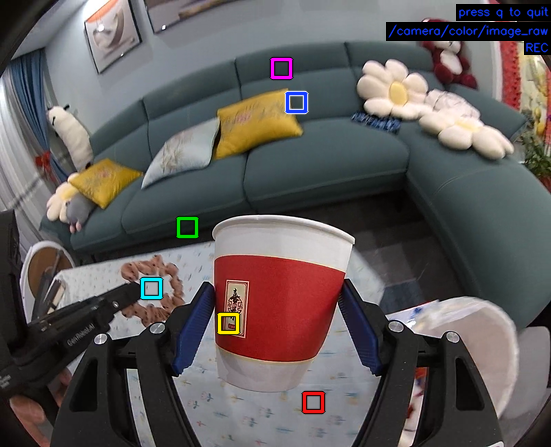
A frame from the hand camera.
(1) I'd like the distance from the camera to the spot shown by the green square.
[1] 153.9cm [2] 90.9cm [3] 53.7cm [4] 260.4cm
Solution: [2] 90.9cm
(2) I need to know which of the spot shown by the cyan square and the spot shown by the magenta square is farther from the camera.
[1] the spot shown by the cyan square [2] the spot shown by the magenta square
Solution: [2] the spot shown by the magenta square
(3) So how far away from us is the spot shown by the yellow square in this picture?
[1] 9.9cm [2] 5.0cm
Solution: [1] 9.9cm
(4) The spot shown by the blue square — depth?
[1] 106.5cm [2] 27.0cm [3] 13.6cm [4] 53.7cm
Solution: [1] 106.5cm
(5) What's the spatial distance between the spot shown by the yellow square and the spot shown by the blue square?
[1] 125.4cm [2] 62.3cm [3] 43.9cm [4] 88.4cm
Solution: [1] 125.4cm
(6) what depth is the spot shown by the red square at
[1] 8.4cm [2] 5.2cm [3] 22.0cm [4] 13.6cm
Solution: [3] 22.0cm
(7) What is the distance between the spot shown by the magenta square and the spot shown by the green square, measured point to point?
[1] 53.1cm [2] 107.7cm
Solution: [2] 107.7cm
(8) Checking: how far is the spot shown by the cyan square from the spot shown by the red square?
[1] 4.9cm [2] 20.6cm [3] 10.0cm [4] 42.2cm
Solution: [4] 42.2cm
